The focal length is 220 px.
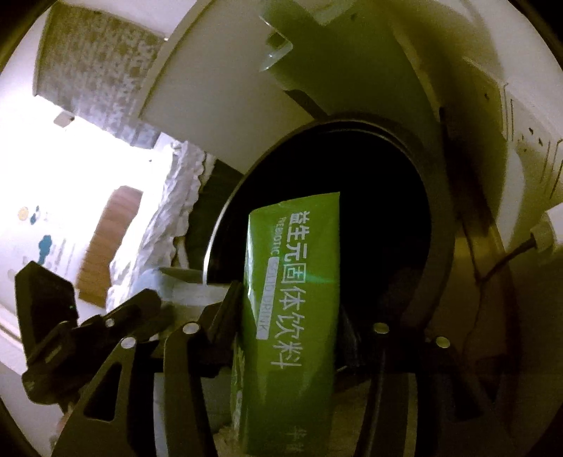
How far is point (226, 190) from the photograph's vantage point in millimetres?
931

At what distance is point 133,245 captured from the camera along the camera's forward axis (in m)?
1.732

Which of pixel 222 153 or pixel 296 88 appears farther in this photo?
pixel 222 153

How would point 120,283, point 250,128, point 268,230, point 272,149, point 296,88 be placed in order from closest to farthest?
point 268,230, point 296,88, point 272,149, point 250,128, point 120,283

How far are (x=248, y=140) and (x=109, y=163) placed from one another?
8.774ft

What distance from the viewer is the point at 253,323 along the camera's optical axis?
96 mm

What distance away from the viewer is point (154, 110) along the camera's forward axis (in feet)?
1.391

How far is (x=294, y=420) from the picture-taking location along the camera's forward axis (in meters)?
0.069

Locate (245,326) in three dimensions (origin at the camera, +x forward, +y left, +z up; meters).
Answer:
(0.097, 0.018, -0.044)

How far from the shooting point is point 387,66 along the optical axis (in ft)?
0.612

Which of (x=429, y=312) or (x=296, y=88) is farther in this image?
(x=296, y=88)

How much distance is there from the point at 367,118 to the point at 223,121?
41.4 cm

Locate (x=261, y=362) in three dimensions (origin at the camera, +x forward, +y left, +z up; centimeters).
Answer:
(8.6, 1.0, -5.7)

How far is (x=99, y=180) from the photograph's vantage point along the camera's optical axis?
6.988 feet

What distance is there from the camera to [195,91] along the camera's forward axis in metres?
0.394

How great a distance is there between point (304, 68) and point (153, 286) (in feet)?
1.123

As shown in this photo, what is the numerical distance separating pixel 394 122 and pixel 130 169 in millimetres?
2952
